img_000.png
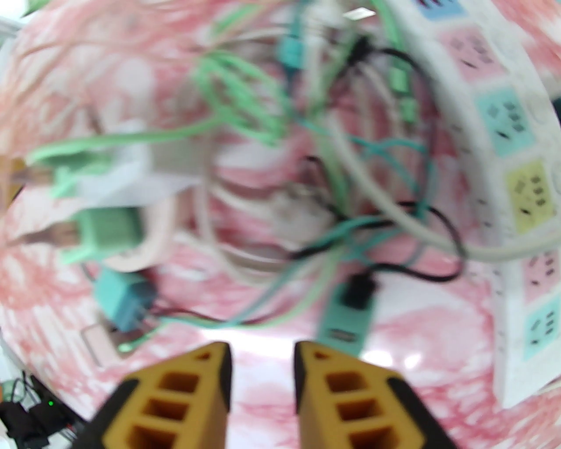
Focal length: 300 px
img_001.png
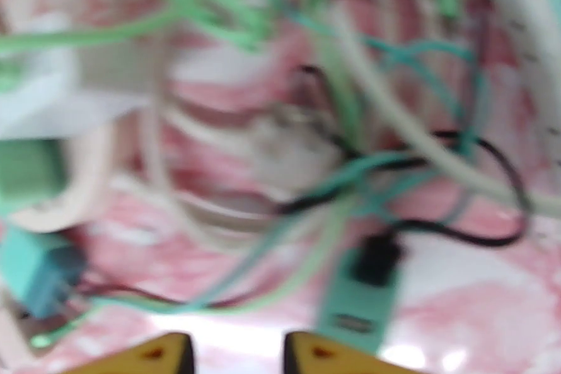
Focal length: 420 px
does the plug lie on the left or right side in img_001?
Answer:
left
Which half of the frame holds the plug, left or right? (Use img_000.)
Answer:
left
